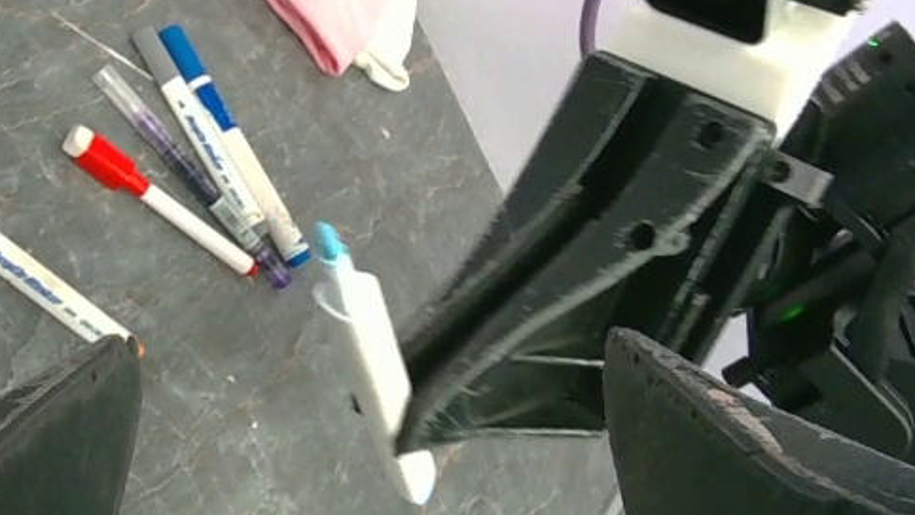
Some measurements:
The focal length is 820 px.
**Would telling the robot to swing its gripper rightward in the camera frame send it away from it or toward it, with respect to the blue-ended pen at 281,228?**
Away from it

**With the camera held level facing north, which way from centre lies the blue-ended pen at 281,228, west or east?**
West

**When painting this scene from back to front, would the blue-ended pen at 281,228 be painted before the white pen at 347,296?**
Yes

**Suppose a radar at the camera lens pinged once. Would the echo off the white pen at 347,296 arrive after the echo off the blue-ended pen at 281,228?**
No

